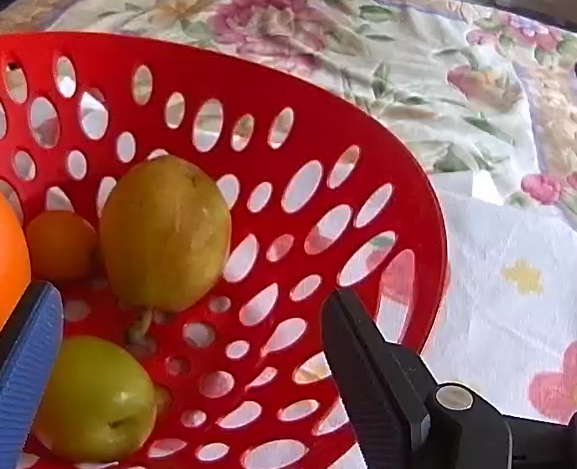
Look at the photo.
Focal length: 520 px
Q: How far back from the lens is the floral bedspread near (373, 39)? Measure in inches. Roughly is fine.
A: About 40in from the camera.
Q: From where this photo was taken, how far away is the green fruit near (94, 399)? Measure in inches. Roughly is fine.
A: I'd estimate 6in.
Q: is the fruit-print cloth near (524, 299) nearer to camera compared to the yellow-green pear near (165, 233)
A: no
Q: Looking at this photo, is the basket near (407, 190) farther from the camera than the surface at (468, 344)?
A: no
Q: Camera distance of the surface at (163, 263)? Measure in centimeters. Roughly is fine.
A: Somewhere near 21cm.
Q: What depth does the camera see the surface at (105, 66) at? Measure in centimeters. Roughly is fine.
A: Roughly 24cm from the viewpoint.
